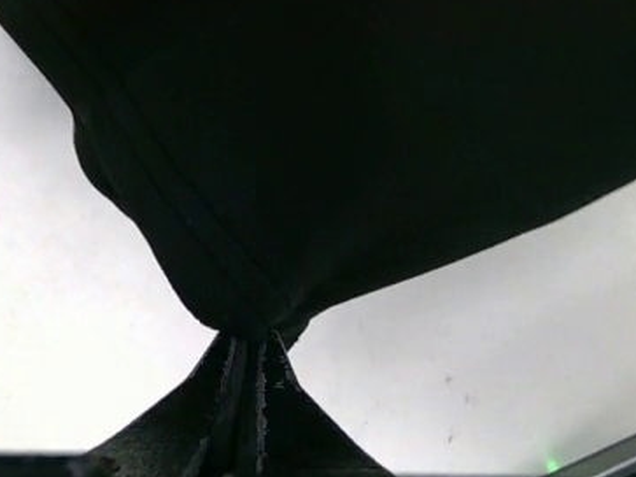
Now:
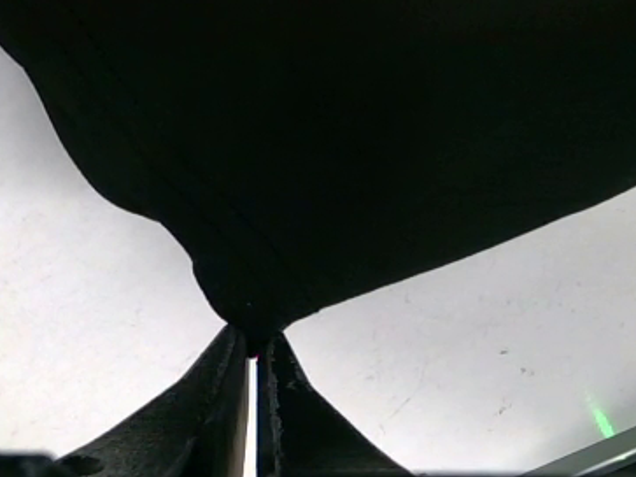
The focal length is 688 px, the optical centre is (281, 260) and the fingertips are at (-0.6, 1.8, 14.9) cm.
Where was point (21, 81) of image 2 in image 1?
[57, 125]
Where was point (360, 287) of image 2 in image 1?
[338, 297]
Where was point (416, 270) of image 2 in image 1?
[383, 283]
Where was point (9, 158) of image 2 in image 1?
[40, 187]
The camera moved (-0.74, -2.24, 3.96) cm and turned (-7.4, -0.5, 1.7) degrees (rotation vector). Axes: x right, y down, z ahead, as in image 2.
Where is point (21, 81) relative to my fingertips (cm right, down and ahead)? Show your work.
In image 1: (57, 125)
Lens distortion: small
Without the rotation = (57, 125) rotated by (7.4, 0.5, -1.7) degrees = (51, 37)
Parallax in y = 37 - 81 = -44 px
Pixels from centre = 37 - 260 = -223 px
Depth = (focal length * move down - pixels from centre * move ahead) / parallax = (688 * (-2.24) - (-223) * 3.96) / (-44) = (-1541.12 - (-883.08)) / (-44) = -658.04 / (-44) = 15.0 cm
Right of the camera = (x - centre x) * depth / focal length = (21 - 281) * 15.0 / 688 = -5.7 cm
Down from the camera = (y - centre y) * depth / focal length = (81 - 260) * 15.0 / 688 = -3.9 cm
From the fingertips = (right, down, depth) - fingertips = (-5.7, -3.9, 15.0) - (-0.6, 1.8, 14.9) = (-5.1, -5.7, 0.1) cm
Between the fingers? no
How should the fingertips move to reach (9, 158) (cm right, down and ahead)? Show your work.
In image 1: (40, 187)
Lens distortion: small
Without the rotation = (40, 187) rotated by (7.4, 0.5, -1.7) degrees = (38, 103)
Parallax in y = 103 - 158 = -55 px
Pixels from centre = 103 - 260 = -157 px
Depth = (focal length * move down - pixels from centre * move ahead) / parallax = (688 * (-2.24) - (-157) * 3.96) / (-55) = (-1541.12 - (-621.72)) / (-55) = -919.4 / (-55) = 16.7 cm
Right of the camera = (x - centre x) * depth / focal length = (9 - 281) * 16.7 / 688 = -6.6 cm
Down from the camera = (y - centre y) * depth / focal length = (158 - 260) * 16.7 / 688 = -2.5 cm
From the fingertips = (right, down, depth) - fingertips = (-6.6, -2.5, 16.7) - (-0.6, 1.8, 14.9) = (-6.0, -4.3, 1.8) cm
Between the fingers? no
